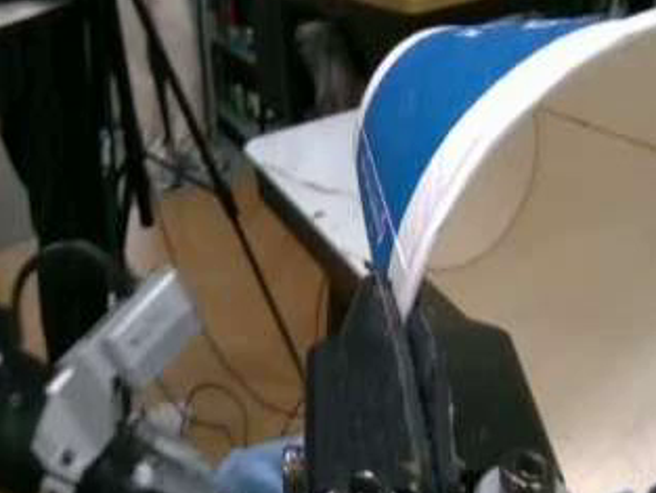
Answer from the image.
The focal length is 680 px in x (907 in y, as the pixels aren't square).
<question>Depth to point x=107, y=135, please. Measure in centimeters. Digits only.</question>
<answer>131.5</answer>
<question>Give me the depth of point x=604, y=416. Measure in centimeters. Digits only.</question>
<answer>17.7</answer>
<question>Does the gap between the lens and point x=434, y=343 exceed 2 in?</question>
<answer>Yep.</answer>
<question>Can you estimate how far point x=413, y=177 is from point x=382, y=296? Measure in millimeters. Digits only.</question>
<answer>21</answer>
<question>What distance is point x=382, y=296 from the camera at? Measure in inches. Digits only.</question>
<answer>5.1</answer>
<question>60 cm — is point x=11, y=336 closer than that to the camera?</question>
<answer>Yep.</answer>
